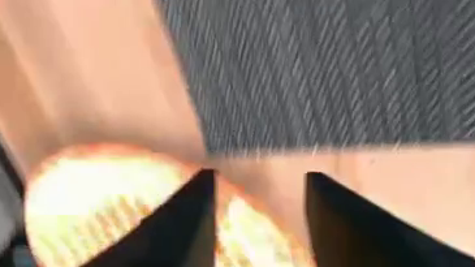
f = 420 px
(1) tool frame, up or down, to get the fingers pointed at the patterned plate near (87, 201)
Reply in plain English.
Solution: In the gripper's own frame, the vertical direction toward the patterned plate near (87, 201) is down.
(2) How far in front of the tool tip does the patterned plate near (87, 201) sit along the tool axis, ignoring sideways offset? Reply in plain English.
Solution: The forward distance from the fingertips along the gripper's axis to the patterned plate near (87, 201) is 13.9 cm.
